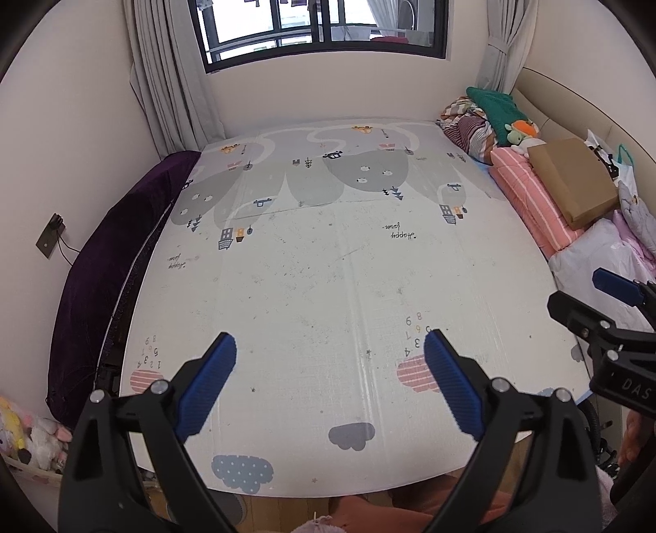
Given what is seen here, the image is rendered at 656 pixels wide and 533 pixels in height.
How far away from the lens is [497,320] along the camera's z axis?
0.615 meters

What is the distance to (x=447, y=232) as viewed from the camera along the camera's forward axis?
0.813 m

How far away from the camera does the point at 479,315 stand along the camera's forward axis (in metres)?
0.631

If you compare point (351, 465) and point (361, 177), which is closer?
point (351, 465)

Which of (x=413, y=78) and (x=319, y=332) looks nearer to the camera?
(x=319, y=332)

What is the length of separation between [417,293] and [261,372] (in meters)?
0.479

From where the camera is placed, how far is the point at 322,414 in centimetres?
51.7

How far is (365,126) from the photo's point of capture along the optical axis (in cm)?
135.3

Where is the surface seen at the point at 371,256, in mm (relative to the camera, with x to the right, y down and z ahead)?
(130, -31, 774)

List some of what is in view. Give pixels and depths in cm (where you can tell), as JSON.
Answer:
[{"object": "play mat", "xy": [328, 267], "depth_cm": 76.0}, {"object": "window", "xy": [323, 32]}, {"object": "dark purple blanket", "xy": [110, 262]}]

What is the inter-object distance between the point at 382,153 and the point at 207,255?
0.930 meters

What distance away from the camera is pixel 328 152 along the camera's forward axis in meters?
1.165

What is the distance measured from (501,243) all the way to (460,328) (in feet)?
1.347

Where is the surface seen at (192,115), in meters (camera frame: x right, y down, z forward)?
(-0.843, -0.928, 1.179)

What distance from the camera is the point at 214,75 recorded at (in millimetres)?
1086

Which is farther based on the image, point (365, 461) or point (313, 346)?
point (313, 346)

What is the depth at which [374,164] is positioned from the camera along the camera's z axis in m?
1.081

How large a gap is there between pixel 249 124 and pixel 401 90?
1.003 metres
